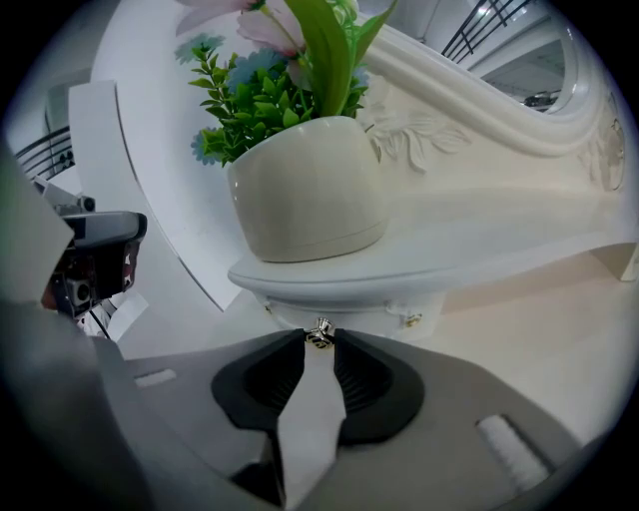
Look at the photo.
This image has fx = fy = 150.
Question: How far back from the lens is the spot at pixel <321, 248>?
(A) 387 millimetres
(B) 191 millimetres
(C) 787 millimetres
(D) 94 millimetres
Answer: (D)

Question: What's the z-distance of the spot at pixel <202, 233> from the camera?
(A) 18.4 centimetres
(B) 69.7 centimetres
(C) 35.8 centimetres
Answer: (C)

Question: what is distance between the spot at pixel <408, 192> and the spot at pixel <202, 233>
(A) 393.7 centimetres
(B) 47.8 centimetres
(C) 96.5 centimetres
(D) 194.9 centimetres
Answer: (B)

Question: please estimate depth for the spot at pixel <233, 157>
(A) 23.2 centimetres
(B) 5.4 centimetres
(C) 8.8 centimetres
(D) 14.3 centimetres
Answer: (C)

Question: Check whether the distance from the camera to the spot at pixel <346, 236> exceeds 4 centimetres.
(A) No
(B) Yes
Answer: (B)

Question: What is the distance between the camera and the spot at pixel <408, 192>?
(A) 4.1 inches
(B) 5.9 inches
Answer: (B)

